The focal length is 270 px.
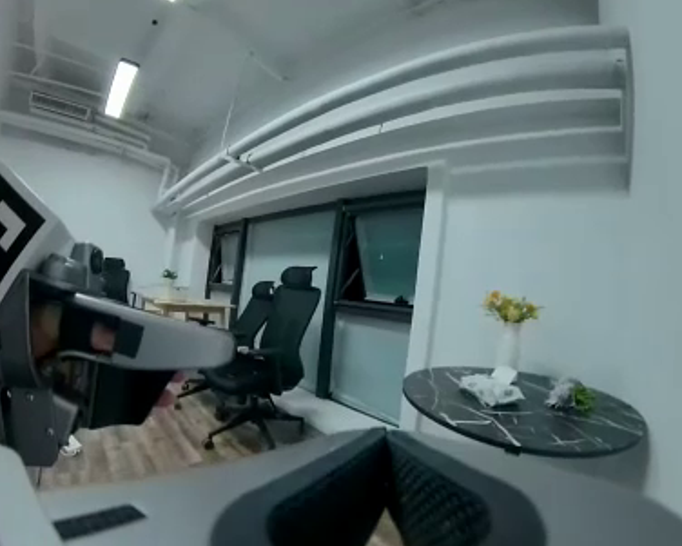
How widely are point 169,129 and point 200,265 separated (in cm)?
225.6

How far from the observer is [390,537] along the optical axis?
792 mm

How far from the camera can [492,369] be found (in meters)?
1.110

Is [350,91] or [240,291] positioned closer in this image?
[350,91]

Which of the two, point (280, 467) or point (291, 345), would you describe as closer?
point (280, 467)

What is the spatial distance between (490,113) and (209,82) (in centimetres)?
321.6

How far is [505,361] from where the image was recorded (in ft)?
2.970

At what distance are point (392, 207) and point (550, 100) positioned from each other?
1.285 metres

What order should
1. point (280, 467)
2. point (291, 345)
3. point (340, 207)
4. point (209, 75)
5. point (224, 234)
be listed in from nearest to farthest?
point (280, 467) < point (291, 345) < point (340, 207) < point (209, 75) < point (224, 234)

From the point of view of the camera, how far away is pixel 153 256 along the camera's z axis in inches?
167.48

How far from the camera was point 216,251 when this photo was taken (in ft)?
13.545

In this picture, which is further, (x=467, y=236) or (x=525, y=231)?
(x=467, y=236)

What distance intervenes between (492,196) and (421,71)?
72.3 centimetres

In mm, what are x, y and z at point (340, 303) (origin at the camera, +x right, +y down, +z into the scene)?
(-12, 252, 2248)

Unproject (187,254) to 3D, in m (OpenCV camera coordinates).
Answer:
(-2.323, -0.297, 4.048)

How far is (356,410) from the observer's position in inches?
79.46

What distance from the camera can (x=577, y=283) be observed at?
0.953 m

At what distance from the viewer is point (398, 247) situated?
210.0 centimetres

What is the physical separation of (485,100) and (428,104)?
318mm

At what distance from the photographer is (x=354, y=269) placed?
2.414m

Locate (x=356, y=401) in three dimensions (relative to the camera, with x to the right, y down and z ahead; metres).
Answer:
(0.099, 1.036, 2.067)

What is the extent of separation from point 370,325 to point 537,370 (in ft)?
4.166

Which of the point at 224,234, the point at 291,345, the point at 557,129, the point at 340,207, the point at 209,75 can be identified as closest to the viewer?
the point at 557,129
